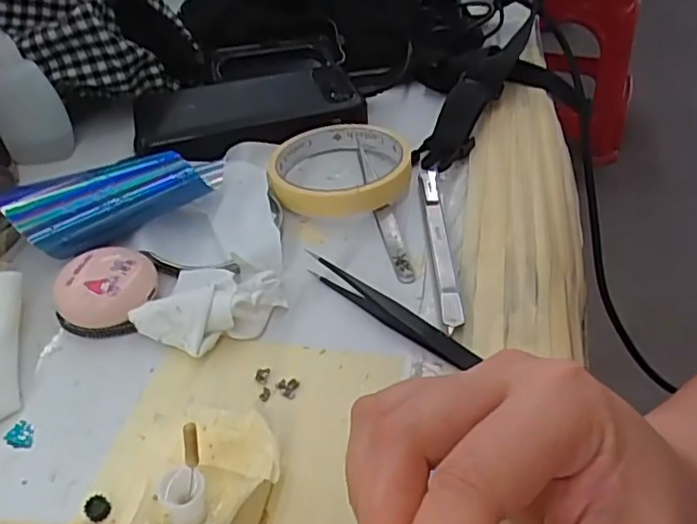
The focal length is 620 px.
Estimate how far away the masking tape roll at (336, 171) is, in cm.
39.0
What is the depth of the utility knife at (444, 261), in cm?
34.4
